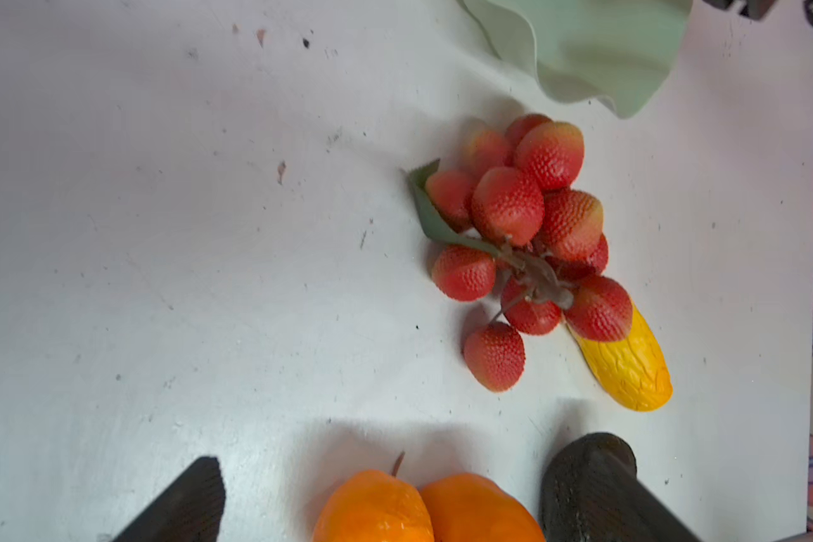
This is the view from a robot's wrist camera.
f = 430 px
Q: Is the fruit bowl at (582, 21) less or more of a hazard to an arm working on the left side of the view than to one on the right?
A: Less
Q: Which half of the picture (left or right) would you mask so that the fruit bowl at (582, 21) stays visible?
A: Left
